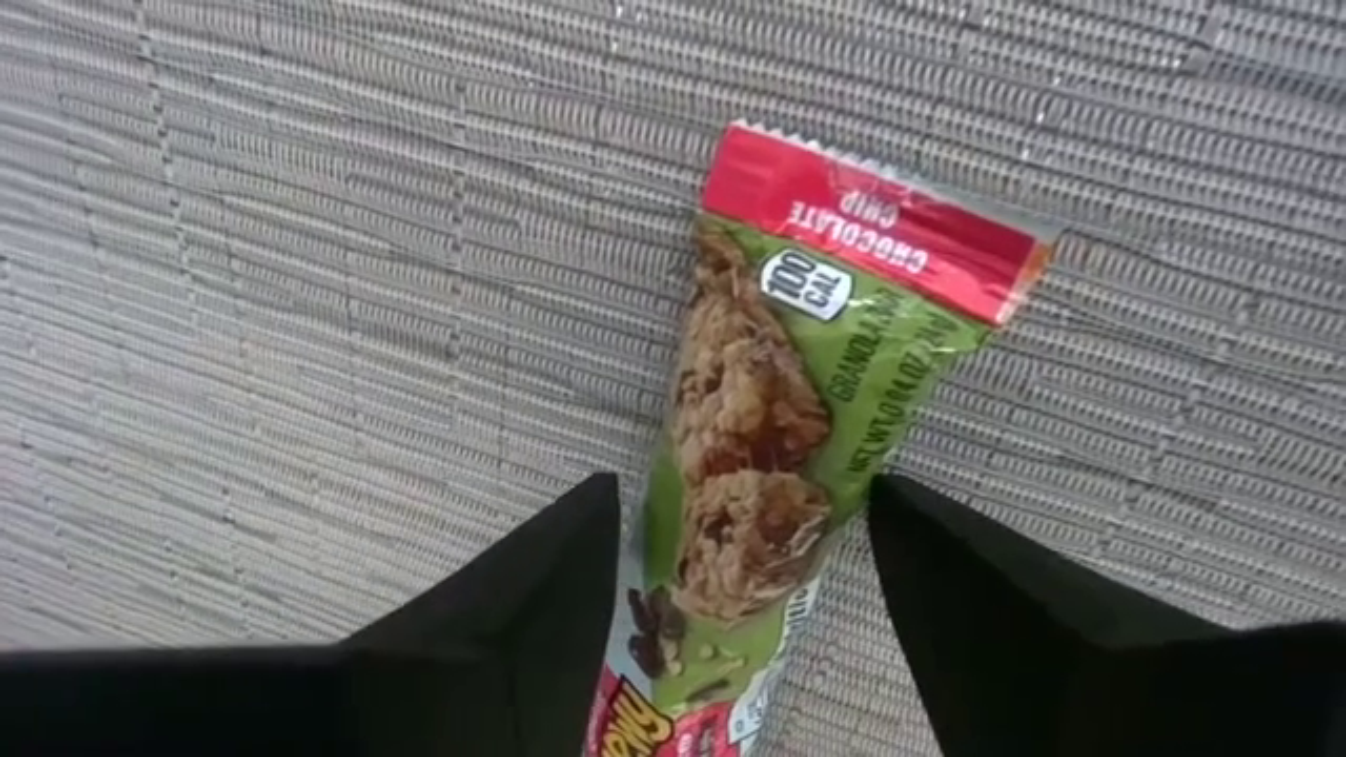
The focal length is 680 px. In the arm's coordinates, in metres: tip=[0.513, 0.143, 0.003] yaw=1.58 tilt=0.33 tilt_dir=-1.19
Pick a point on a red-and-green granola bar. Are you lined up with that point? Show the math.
Red-and-green granola bar: pixel (810, 400)
Spot straight below the gripper: (749, 496)
Offset right in the picture ≈ 0.009 m
Offset up in the picture ≈ 0.025 m
Picture right, in the arm's axes = (cos(yaw), sin(yaw)) = (cos(1.58), sin(1.58)) = (-0.009, 1.000)
Picture up, in the arm's axes = (-sin(yaw), cos(yaw)) = (-1.000, -0.009)
Move = offset right × picture right + offset up × picture up = 0.009 × (-0.009, 1.000) + 0.025 × (-1.000, -0.009) = (-0.025, 0.009) m
New position = tip + move = (0.513, 0.143) + (-0.025, 0.009) = (0.488, 0.152) m
Distance to move = √((-0.025)² + 0.009²) = 0.027 m
Lined up (within 0.02 m)? 0.027 ≥ 0.02, so no
